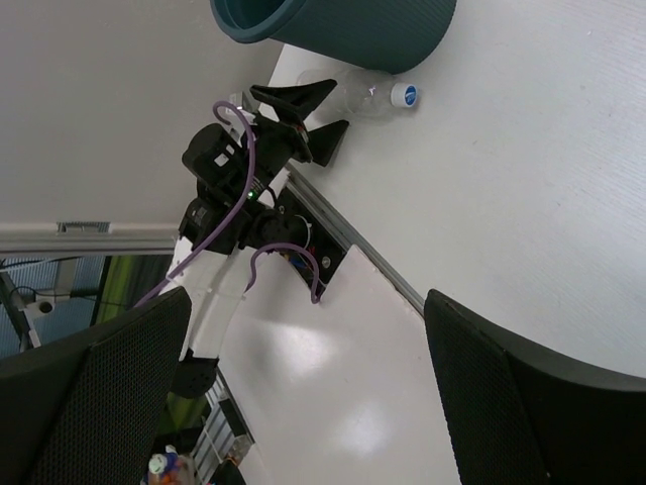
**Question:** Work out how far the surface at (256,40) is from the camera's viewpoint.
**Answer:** About 40.8 centimetres

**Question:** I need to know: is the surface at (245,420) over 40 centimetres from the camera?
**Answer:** Yes

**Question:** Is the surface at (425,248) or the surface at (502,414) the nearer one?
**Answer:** The surface at (502,414)

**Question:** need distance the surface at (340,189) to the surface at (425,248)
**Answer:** About 18.5 centimetres

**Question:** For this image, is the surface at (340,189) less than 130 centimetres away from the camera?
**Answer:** Yes

